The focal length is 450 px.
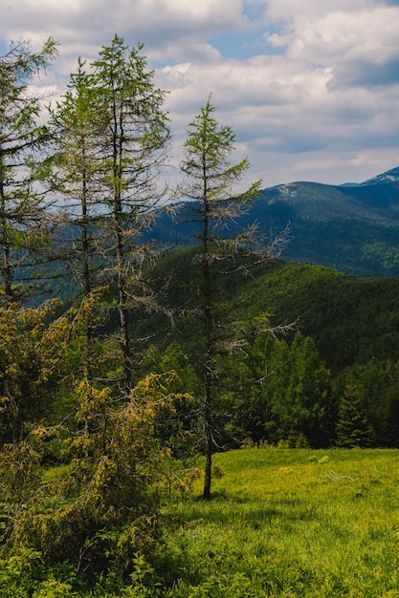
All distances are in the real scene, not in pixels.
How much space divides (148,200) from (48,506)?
9.95m

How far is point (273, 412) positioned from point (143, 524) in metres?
56.7

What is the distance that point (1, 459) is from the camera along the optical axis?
7391 mm

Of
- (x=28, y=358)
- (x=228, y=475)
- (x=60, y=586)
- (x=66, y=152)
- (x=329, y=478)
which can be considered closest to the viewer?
(x=60, y=586)

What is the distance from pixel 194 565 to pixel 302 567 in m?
1.87

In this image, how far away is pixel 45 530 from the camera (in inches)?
250

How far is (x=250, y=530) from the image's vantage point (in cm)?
1153

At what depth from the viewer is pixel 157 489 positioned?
6.99 meters

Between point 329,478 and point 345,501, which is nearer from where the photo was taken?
point 345,501

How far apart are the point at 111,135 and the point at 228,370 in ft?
32.1

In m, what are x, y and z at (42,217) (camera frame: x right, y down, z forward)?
(-3.79, -1.98, 10.88)

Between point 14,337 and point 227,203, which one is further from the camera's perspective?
point 227,203

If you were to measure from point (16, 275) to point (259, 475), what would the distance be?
18201 millimetres

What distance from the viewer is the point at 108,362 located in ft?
53.1

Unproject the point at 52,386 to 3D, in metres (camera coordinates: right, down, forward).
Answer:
(-2.77, 1.64, 8.45)

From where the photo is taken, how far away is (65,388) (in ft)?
28.1

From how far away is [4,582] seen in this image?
6.28 metres

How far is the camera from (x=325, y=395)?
60.6m

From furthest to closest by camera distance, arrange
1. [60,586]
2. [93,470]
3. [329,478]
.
1. [329,478]
2. [93,470]
3. [60,586]

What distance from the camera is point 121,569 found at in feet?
21.5

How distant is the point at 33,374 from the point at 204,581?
4.53m

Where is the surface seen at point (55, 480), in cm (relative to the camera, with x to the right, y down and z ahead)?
(-231, 290, 720)

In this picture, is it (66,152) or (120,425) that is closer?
(120,425)
